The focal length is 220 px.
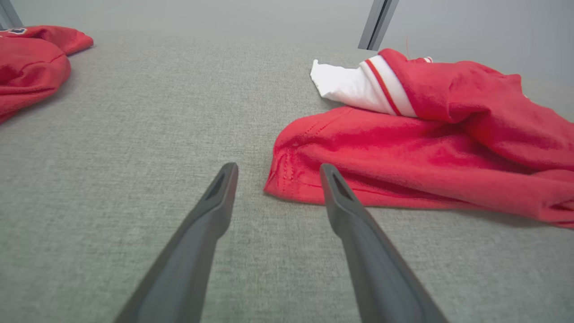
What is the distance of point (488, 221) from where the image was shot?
0.139 metres

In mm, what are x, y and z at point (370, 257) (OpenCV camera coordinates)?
(24, 29, 61)

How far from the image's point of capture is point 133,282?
98mm

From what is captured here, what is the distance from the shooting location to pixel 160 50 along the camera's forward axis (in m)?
0.262

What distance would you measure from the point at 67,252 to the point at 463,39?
2.983 ft

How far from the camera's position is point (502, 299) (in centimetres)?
11.0

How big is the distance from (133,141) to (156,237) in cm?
7.8

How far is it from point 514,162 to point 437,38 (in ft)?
2.128

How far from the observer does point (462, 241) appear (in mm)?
129

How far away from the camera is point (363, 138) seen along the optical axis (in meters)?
0.164

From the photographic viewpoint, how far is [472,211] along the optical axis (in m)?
0.143

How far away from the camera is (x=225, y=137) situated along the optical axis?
0.538 feet

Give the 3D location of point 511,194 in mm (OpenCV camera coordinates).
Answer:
(138, 25, 128)

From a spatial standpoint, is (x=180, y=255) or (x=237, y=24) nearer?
(x=180, y=255)

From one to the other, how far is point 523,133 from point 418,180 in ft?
0.279

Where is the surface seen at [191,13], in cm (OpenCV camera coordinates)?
(-25.3, -37.7, 57.3)

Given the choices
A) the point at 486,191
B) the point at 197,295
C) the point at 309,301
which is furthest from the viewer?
the point at 486,191

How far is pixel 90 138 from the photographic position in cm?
15.0

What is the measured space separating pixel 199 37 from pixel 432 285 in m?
0.369

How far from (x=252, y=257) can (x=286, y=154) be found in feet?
0.217

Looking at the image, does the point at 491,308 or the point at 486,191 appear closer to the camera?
the point at 491,308

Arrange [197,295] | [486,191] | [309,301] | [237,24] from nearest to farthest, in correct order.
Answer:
[197,295], [309,301], [486,191], [237,24]

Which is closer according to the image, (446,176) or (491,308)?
(491,308)
